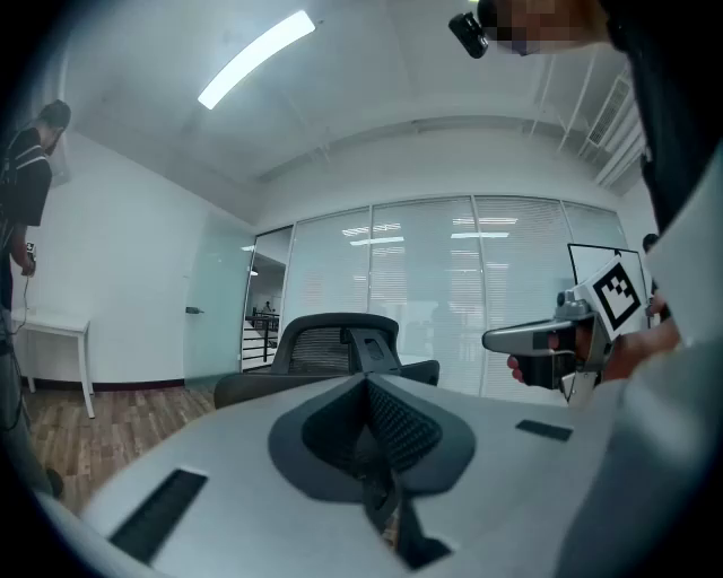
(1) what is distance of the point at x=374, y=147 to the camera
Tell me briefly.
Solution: The scene depth at the point at x=374, y=147 is 192 centimetres.
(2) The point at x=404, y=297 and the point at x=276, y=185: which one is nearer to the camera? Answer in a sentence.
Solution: From the camera's viewpoint, the closer of the point at x=404, y=297 and the point at x=276, y=185 is the point at x=404, y=297.
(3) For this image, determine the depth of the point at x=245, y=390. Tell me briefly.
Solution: The point at x=245, y=390 is at a depth of 20 centimetres.
